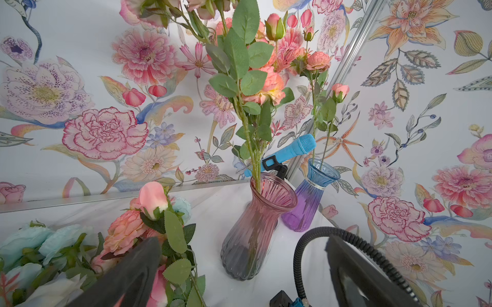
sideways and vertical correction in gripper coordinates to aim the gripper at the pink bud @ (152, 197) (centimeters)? 14.8 cm left, 10.3 cm down
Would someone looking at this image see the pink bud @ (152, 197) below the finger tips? no
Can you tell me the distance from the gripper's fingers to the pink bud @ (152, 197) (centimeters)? 23.7 cm
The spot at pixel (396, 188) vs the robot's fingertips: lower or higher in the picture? higher
